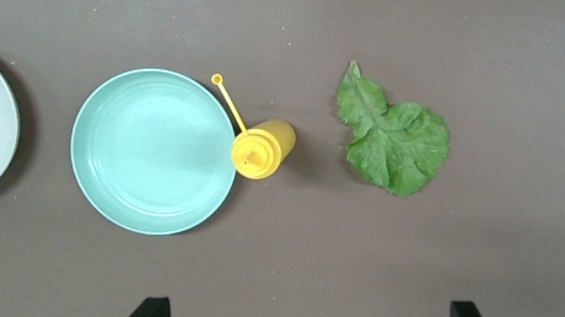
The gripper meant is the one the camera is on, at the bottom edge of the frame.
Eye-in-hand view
Question: What is the fingertip distance to the green lettuce leaf at pixel (x=398, y=149)?
Answer: ~41.8 centimetres

